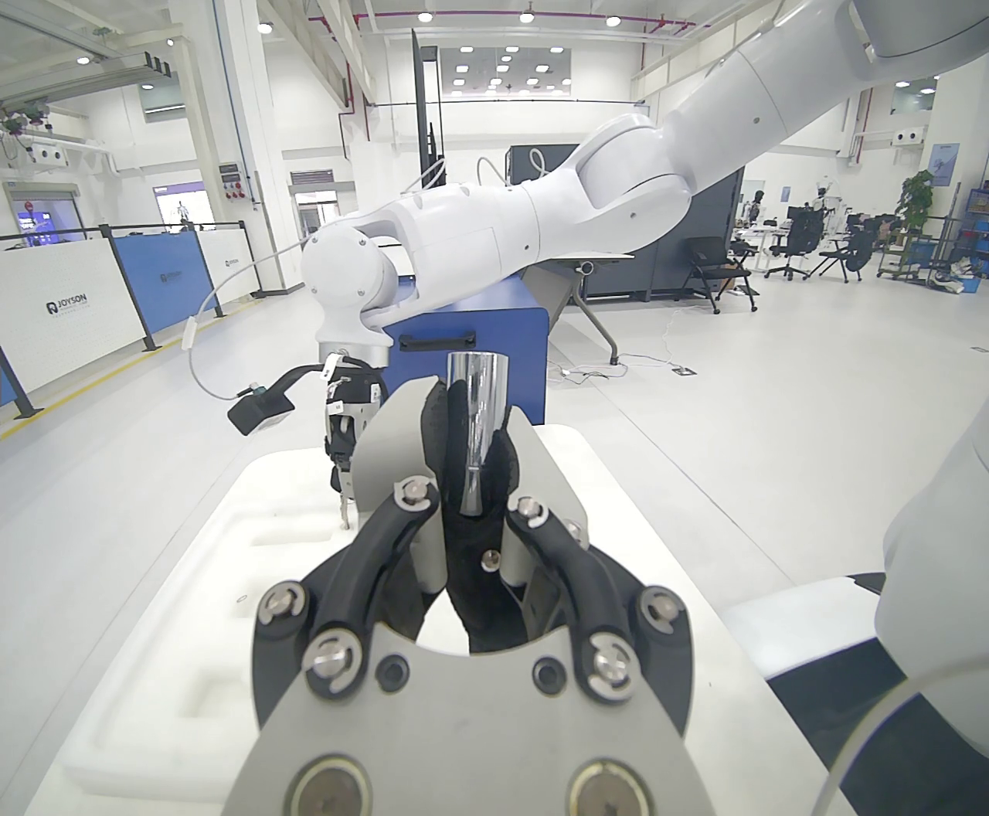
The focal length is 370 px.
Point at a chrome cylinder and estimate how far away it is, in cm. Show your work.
Pixel: (480, 385)
Endpoints: (472, 516), (478, 351)
Apparent size = sqrt((478 - 472)^2 + (516 - 351)^2) = 165 px
True size: about 5.4 cm
Distance = focal length * true size / apparent size = 370 * 5.4 / 165 = 12.1 cm
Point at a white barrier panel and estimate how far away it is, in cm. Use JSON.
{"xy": [71, 307], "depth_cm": 277.9}
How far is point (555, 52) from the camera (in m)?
5.624
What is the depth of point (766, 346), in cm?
287.3
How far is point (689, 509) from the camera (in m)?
1.372
